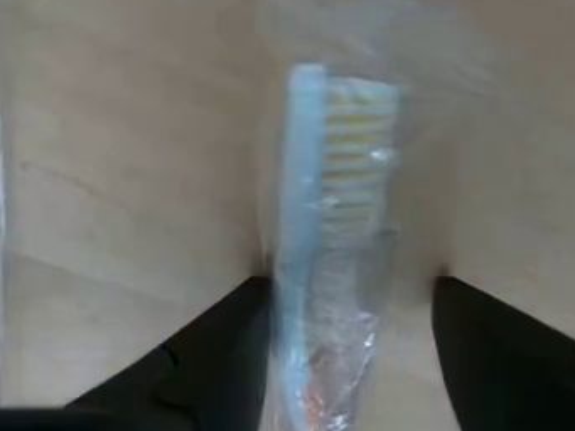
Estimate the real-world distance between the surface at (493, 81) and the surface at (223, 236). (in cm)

5

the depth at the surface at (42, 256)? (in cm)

11

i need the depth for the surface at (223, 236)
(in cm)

10

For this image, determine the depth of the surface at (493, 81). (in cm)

8

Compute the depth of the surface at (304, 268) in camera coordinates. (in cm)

10

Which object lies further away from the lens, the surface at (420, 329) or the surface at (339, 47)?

surface at (420, 329)

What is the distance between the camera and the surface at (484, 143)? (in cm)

9

